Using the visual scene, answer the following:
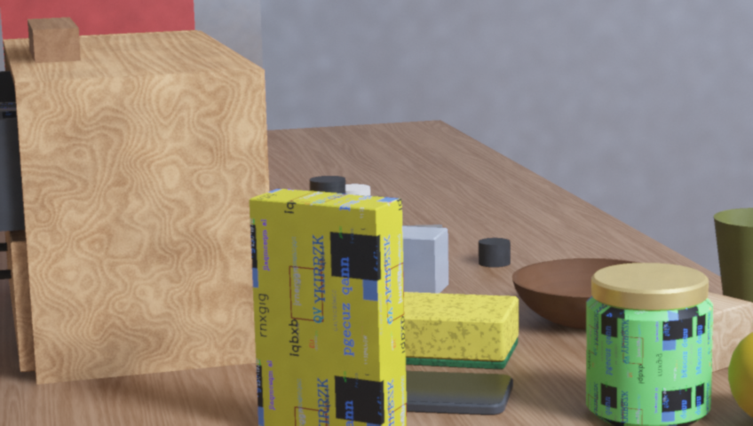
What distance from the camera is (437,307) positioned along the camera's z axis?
127.3 cm

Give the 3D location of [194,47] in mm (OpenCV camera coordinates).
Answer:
(-160, -145, 1405)

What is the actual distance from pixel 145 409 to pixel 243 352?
0.124 meters

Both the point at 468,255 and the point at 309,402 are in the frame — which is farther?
the point at 468,255

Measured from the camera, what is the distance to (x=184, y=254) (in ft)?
4.078

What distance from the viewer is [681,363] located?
1086mm

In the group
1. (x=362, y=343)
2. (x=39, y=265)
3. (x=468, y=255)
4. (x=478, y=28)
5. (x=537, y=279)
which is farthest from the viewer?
(x=478, y=28)

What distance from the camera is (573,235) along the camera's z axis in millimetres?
1685

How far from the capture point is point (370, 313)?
3.476 ft

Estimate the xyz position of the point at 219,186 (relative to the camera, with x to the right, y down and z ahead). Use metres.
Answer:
(-0.121, -0.020, 1.239)

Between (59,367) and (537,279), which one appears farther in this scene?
(537,279)

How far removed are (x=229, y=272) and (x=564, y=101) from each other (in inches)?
137.49

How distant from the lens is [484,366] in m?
1.243

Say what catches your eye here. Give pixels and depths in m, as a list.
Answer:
- jar (649,345): 1.082 m
- cap (494,252): 1.555 m

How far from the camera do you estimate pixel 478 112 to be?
4.741m

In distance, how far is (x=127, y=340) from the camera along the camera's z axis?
1245 mm

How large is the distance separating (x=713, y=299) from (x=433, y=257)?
0.291 m
